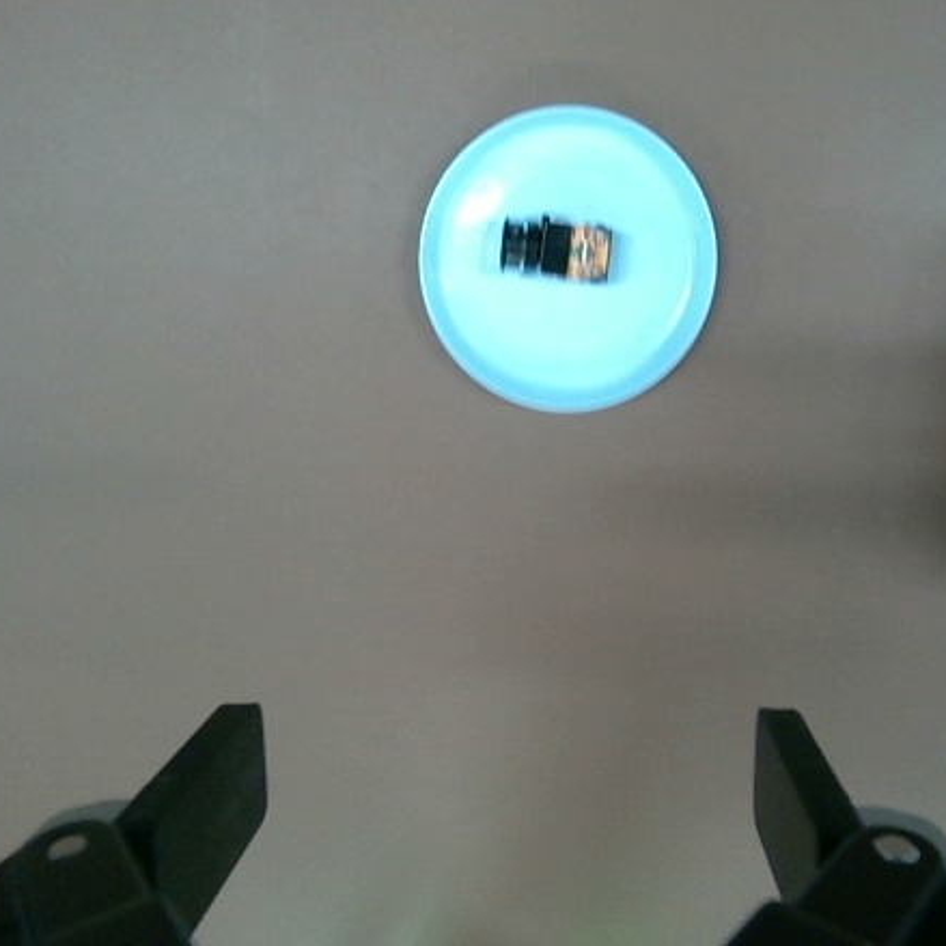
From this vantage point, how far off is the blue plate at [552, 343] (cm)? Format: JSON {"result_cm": 54.5}
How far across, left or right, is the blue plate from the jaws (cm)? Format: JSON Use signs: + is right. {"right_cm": 0.3}
